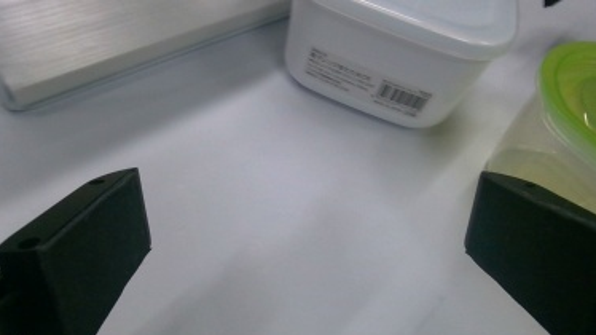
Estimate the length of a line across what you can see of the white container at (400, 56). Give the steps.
Physical span ≈ 10.4 cm
Opposite edges: (287, 63), (488, 63)
Apparent span = 488 - 287 = 201 px
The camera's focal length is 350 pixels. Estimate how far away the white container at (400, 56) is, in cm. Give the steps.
Depth = focal length · physical span / apparent span = 350 · 10.4 / 201 = 18.1 cm
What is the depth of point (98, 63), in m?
0.174
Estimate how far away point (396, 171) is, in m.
0.189
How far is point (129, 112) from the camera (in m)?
0.179
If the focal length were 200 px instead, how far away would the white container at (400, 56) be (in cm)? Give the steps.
Depth = focal length · physical span / apparent span = 200 · 10.4 / 201 = 10.3 cm
